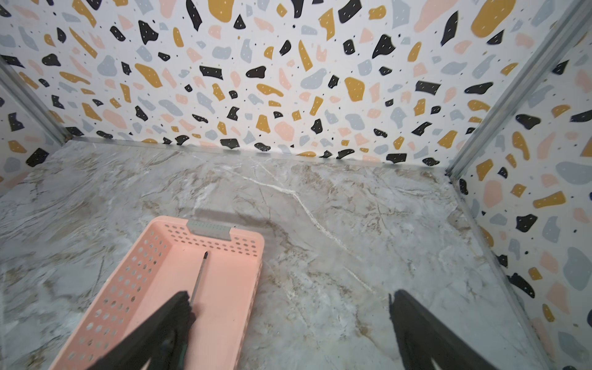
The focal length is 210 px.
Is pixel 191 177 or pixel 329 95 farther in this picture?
pixel 191 177

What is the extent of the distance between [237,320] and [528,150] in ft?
2.133

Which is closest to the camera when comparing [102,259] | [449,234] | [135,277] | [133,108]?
[135,277]

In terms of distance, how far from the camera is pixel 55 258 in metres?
0.402

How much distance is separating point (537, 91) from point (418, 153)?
0.782 feet

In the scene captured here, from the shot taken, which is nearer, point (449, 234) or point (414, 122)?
point (449, 234)

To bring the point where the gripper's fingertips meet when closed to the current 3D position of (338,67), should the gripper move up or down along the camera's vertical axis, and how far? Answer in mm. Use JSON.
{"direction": "up", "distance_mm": 289}

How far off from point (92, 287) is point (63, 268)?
0.079 m

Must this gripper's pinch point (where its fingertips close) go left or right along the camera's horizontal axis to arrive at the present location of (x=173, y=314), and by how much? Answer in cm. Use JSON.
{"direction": "left", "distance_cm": 4.5}

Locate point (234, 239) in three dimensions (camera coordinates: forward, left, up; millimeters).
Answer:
(366, 100, -92)

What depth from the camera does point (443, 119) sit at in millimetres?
517

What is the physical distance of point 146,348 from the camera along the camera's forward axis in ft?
0.218

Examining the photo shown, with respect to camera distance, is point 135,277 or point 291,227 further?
point 291,227

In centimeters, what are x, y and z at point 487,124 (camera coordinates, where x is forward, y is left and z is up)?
(49.2, -46.5, 13.1)

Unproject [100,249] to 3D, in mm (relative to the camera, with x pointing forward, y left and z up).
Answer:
(416, 382, -125)

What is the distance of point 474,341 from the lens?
337 mm

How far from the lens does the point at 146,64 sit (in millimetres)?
487

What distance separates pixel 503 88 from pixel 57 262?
3.198 feet

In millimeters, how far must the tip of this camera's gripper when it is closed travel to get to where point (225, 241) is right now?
313

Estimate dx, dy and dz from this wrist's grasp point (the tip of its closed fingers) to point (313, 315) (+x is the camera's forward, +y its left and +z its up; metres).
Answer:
(0.259, -0.039, -0.161)

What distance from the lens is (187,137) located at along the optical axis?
62.9cm

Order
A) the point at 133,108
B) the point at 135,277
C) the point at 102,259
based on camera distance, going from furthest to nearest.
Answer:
the point at 133,108, the point at 102,259, the point at 135,277

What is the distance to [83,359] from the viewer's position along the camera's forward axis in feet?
0.895

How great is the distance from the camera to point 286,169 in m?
0.569

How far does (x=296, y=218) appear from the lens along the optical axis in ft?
1.557

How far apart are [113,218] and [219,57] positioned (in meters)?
0.409

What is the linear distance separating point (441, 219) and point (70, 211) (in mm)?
848
